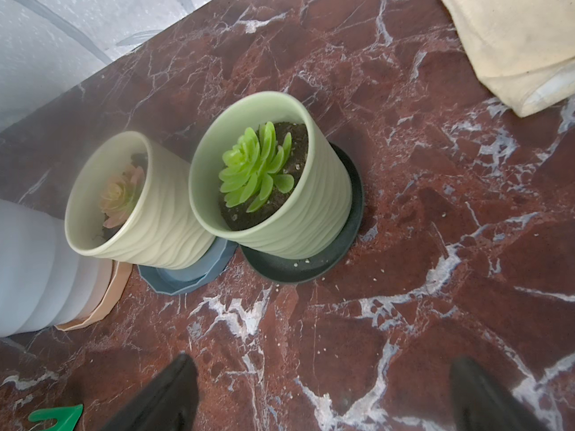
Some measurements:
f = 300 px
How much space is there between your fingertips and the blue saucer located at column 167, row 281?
275 millimeters.

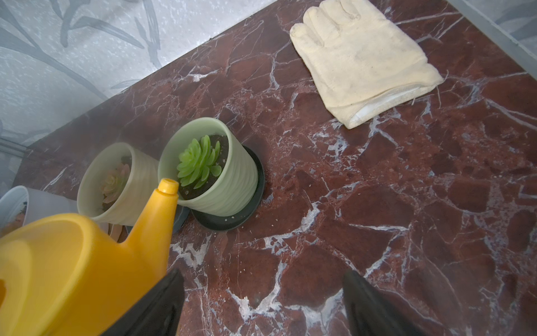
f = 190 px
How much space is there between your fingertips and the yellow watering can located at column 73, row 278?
100 millimeters.

